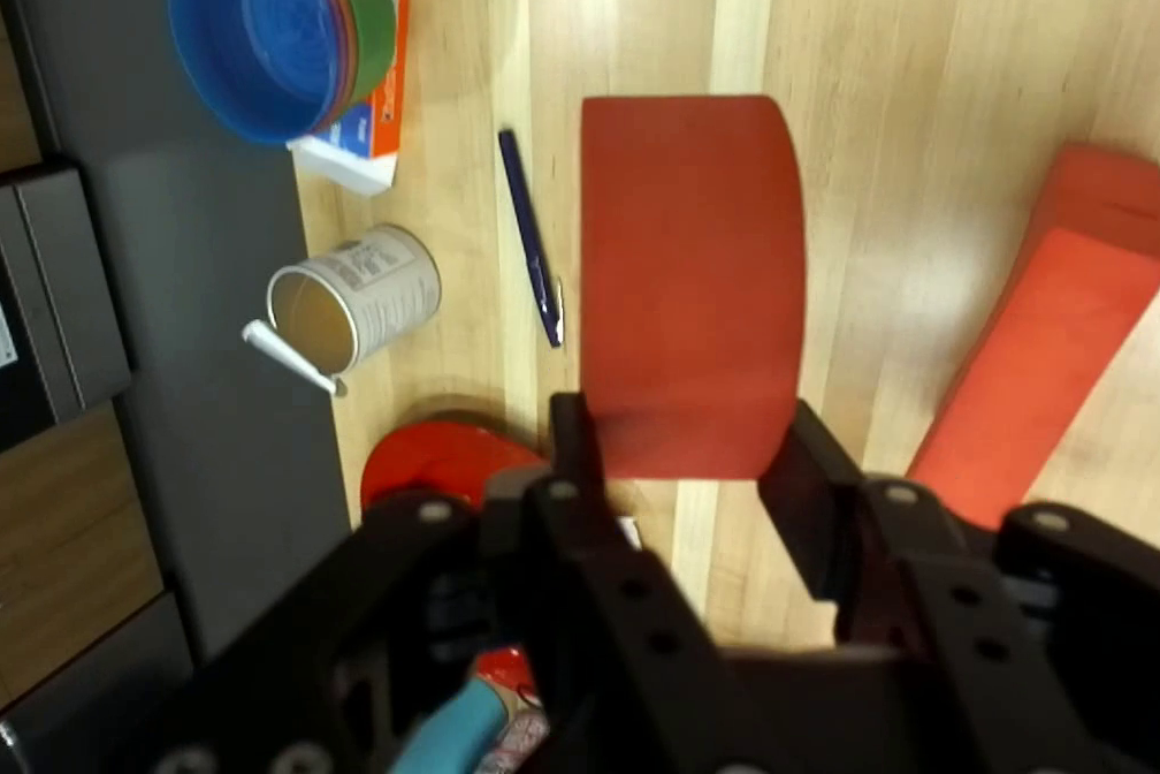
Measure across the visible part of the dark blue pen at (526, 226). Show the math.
True size ≈ 13.5 cm
Opposite edges: (500, 132), (560, 344)
Size in the image = √((560 - 500)² + (344 - 132)²) = 220 px
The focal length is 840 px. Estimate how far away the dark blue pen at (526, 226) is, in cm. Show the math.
Distance from the camera = focal length · true size / size in the image = 840 · 13.5 / 220 = 51.5 cm
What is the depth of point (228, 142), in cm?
212.3
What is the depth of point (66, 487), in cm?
279.2
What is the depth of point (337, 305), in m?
0.536
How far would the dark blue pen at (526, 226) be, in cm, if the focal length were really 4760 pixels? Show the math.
Distance from the camera = focal length · true size / size in the image = 4760 · 13.5 / 220 = 292.1 cm
